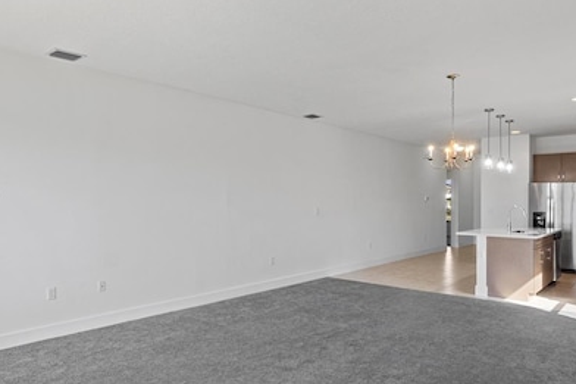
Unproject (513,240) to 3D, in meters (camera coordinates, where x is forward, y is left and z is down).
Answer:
(6.25, -3.05, 0.66)

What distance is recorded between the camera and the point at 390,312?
5.37 meters

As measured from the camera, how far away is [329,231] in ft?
26.2

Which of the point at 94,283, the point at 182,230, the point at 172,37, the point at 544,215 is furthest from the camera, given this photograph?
the point at 544,215

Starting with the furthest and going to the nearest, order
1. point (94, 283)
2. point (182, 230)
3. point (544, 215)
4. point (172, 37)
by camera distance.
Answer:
point (544, 215), point (182, 230), point (94, 283), point (172, 37)

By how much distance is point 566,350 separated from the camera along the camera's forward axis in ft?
13.3

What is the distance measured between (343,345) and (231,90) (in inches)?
127

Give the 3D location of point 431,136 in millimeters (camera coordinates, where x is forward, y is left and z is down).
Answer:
(9310, -2894, -1126)

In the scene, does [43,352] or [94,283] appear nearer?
[43,352]

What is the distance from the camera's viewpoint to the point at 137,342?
4.23 metres

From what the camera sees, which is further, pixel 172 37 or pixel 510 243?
pixel 510 243

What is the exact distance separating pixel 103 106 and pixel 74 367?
103 inches

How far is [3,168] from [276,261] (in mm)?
3907

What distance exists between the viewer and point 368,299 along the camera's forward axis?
606 cm

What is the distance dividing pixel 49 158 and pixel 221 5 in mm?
2431

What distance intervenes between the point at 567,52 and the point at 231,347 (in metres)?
3.98

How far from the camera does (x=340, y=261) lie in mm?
8213

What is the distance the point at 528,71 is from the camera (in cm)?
469

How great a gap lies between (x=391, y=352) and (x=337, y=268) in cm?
413

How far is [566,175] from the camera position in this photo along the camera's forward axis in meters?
8.79

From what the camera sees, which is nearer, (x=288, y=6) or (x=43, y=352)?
(x=288, y=6)

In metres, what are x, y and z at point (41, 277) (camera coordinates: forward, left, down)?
(4.32, 2.36, 0.82)

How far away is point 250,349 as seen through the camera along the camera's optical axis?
4.06 meters
